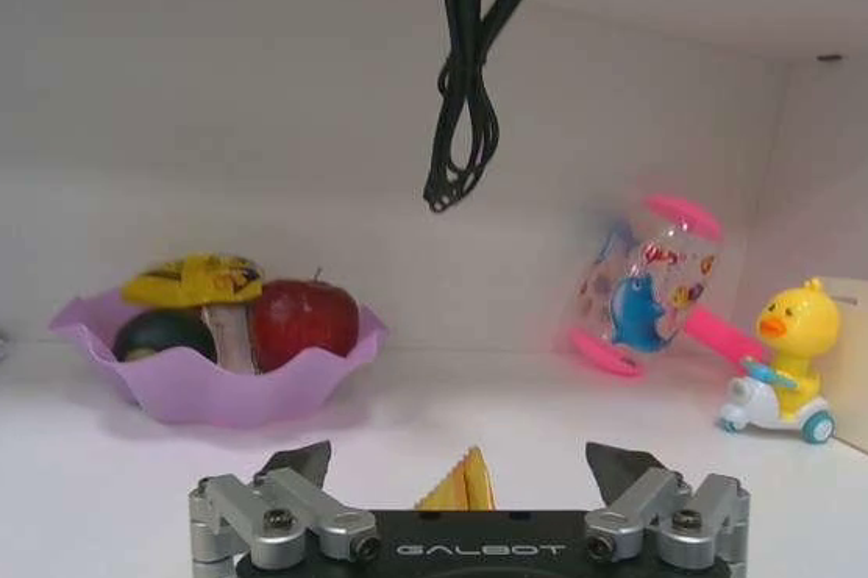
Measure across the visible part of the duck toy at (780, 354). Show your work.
Real size ≈ 10.5 cm
Endpoints: (777, 428), (783, 293)
Size in pixels = √((783 - 777)² + (428 - 293)²) = 135 px
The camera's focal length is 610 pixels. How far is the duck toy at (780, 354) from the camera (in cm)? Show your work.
Depth = focal length × real size / size in pixels = 610 × 10.5 / 135 = 47.4 cm
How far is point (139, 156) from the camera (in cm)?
47.6
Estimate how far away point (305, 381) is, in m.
0.37
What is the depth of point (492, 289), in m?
0.60
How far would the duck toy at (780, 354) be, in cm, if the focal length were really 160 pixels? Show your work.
Depth = focal length × real size / size in pixels = 160 × 10.5 / 135 = 12.4 cm
